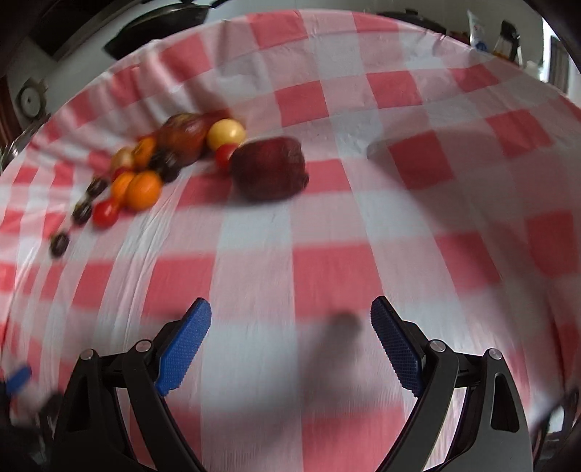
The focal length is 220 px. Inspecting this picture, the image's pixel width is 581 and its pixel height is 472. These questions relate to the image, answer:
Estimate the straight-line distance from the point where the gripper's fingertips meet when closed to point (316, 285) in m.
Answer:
0.019

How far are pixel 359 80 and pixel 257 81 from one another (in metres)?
0.117

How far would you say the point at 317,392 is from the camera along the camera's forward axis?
0.323ft

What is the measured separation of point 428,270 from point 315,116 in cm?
20.0

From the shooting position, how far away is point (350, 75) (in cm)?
20.0

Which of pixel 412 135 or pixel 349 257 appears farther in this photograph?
pixel 412 135

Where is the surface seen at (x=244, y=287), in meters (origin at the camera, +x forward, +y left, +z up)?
(0.142, 0.031, -0.031)

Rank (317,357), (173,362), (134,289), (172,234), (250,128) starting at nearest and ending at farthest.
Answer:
(173,362)
(317,357)
(134,289)
(172,234)
(250,128)

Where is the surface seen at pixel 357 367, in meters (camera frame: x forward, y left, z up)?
(0.105, -0.036, -0.070)

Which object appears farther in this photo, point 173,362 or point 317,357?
point 317,357

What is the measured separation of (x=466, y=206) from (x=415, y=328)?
0.150m

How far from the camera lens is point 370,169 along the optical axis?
211 mm

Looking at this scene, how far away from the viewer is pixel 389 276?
0.451 ft

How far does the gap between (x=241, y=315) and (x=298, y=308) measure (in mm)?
36

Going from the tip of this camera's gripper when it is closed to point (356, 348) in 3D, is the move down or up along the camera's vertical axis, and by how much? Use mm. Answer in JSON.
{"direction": "down", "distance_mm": 25}

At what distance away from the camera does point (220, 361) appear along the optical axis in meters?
0.112

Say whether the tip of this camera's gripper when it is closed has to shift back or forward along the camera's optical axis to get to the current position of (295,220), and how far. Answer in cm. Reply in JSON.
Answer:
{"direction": "forward", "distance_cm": 4.5}

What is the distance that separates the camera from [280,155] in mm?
156

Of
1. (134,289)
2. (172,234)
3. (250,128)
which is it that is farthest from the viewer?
(250,128)

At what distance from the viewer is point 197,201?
0.665 feet

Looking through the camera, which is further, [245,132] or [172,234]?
[245,132]

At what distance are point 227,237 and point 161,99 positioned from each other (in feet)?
0.695

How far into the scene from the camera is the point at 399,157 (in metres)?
0.196

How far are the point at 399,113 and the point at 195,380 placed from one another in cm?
30.1

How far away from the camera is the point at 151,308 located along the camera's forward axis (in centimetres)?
13.5

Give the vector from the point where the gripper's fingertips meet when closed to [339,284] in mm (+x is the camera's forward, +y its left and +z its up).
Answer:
(9, -29, 8)

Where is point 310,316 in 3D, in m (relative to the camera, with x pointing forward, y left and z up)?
(0.127, -0.011, -0.045)
